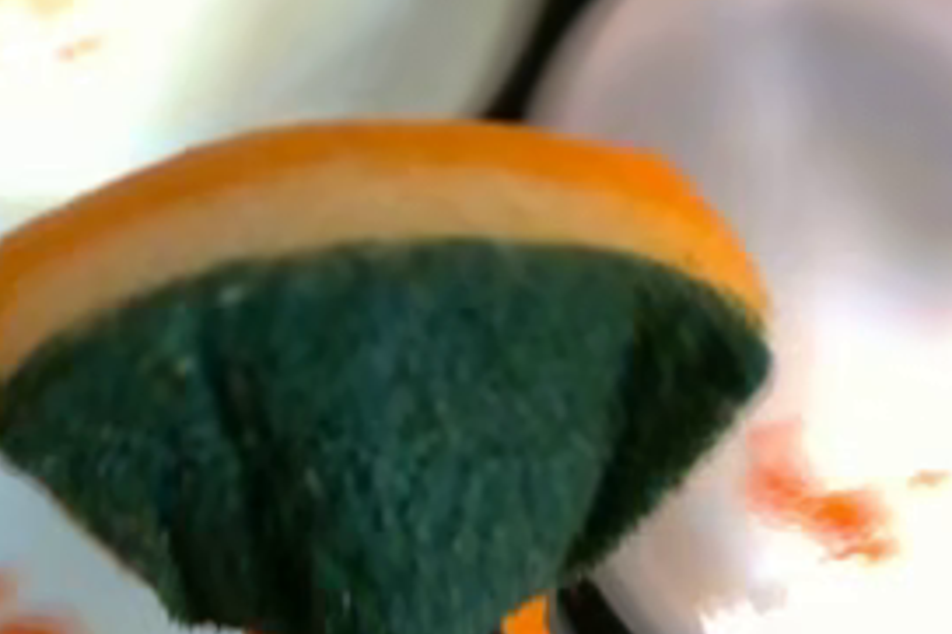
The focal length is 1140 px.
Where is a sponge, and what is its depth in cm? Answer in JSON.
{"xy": [358, 359], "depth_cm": 7.0}
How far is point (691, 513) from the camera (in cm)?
25.7
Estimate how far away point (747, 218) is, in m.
0.270
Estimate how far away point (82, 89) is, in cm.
24.1
